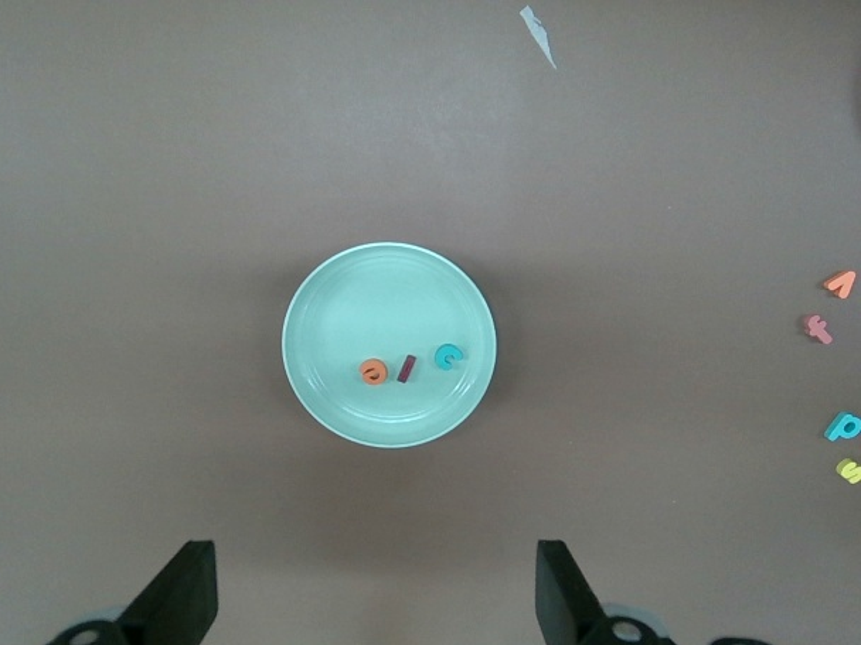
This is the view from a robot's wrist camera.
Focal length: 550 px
How far to go forward till I'm level with the green plate at pixel (387, 303)? Use cm. Return JSON. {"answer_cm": 36.3}
Up or down in my own frame, to aim at the green plate at pixel (387, 303)? Return JSON. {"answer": "up"}
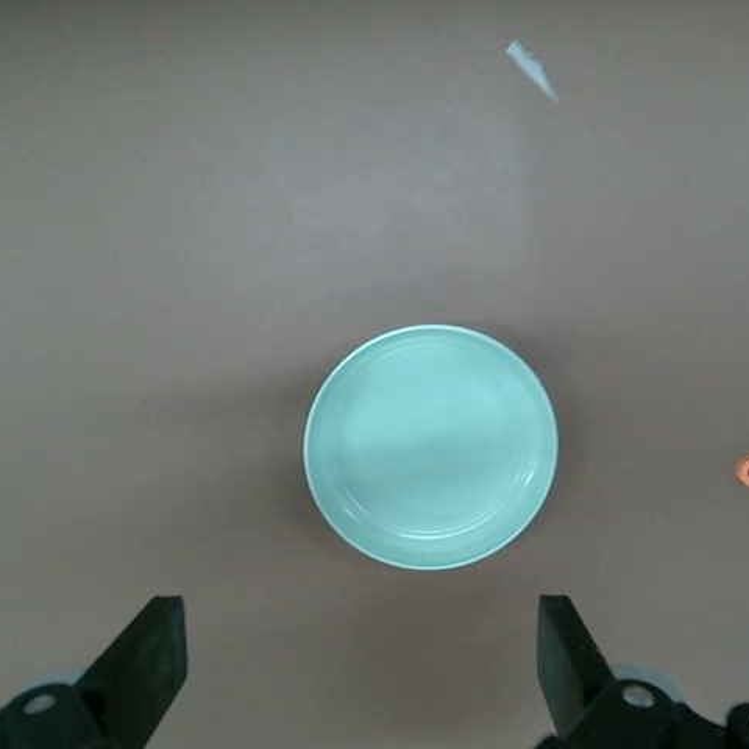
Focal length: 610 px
How far to go forward till I'm level with the green plate at pixel (433, 443)? Use cm. Return JSON. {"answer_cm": 33.0}
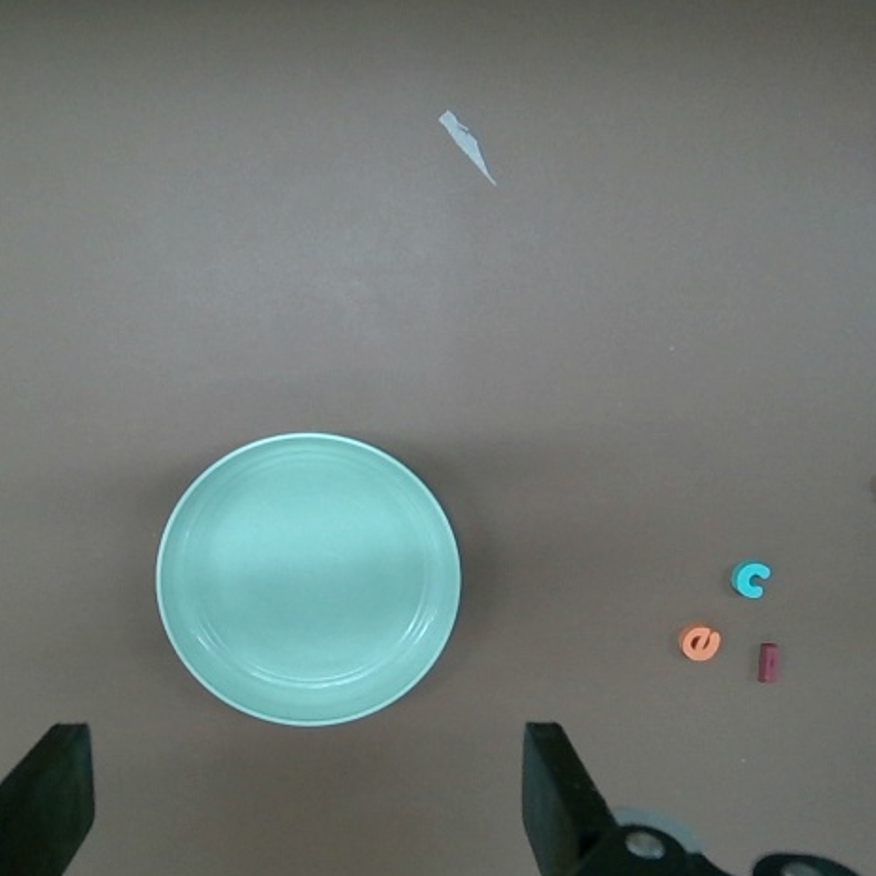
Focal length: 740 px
How far to go forward till I'm level with the green plate at pixel (309, 559)? Use cm. Return JSON. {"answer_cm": 33.3}
